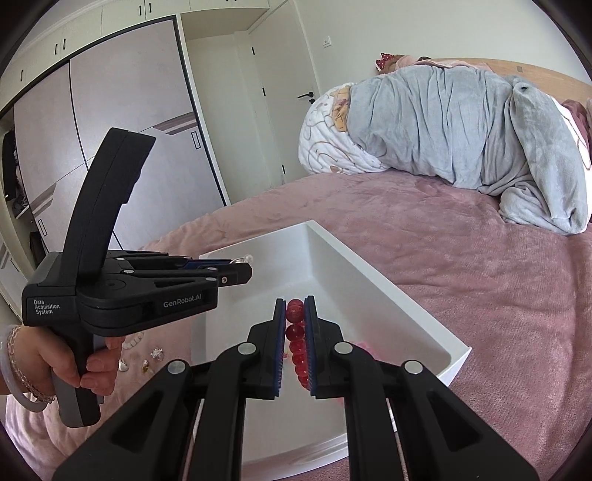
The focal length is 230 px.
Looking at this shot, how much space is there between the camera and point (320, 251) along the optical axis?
0.319 metres

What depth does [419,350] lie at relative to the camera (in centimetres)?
14.2

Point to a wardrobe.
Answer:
[133, 80]

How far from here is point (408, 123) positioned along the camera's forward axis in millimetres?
562

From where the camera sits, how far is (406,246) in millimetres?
386

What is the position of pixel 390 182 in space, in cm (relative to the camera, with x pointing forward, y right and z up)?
(66.6, 30.6, 20.5)

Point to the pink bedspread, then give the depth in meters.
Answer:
[481,296], 0.224 meters

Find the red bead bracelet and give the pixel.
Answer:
(295, 326)

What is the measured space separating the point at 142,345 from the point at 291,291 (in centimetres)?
27.1

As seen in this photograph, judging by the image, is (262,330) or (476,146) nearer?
(262,330)

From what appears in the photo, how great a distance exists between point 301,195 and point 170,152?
1.288 meters

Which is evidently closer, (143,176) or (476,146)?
(476,146)

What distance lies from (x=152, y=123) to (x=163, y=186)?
0.494m

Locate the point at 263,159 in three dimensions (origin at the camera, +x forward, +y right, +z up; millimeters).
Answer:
(2436, -364, 985)

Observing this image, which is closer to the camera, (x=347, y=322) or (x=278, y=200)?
(x=347, y=322)

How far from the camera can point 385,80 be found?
600 mm

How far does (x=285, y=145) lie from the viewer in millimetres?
2286

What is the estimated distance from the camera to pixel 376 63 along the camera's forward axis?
949 mm

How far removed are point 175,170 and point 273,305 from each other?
153.2cm

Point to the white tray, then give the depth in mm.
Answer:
[405,300], 166 mm

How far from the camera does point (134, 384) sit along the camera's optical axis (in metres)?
0.222
